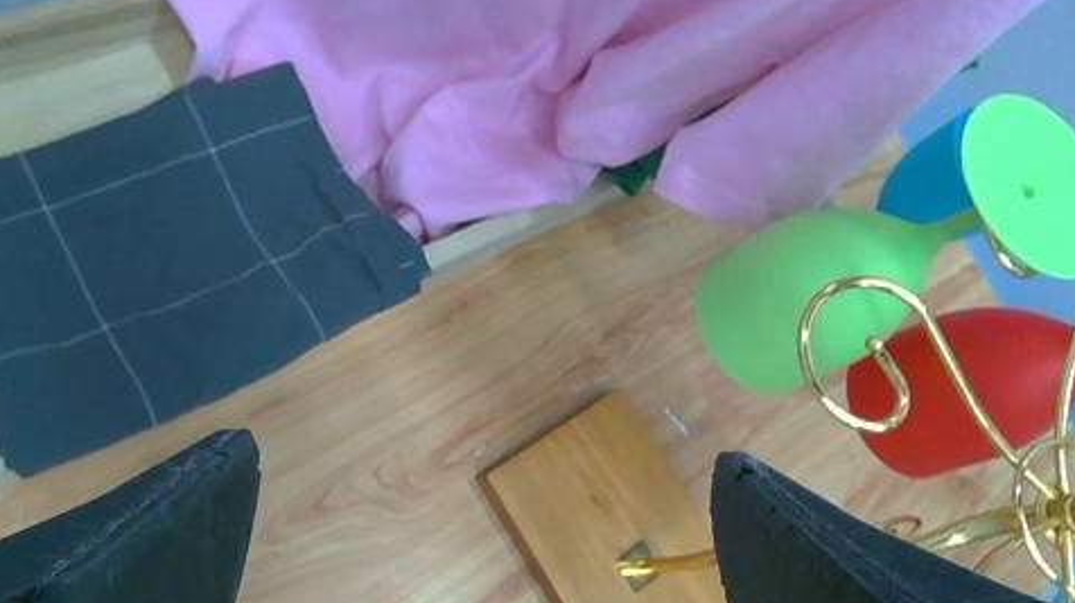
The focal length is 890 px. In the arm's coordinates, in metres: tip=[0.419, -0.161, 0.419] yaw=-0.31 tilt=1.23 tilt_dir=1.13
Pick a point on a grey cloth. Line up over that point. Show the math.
Grey cloth: pixel (123, 272)
Going straight down, the gripper lands at: (241, 590)
Error right in the picture ≈ -0.087 m
Error up in the picture ≈ 0.163 m
Picture right, in the arm's axes = (cos(yaw), sin(yaw)) = (cos(-0.31), sin(-0.31)) = (0.952, -0.305)
Picture up, in the arm's axes = (-sin(yaw), cos(yaw)) = (0.305, 0.952)
Move = error right · picture right + error up · picture up = -0.087 · (0.952, -0.305) + 0.163 · (0.305, 0.952) = (-0.033, 0.182) m
New position = tip + move = (0.419, -0.161) + (-0.033, 0.182) = (0.386, 0.021) m
Length of the move = √((-0.033)² + 0.182²) = 0.185 m
Lined up before moving (within 0.02 m)? 0.185 ≥ 0.02, so no
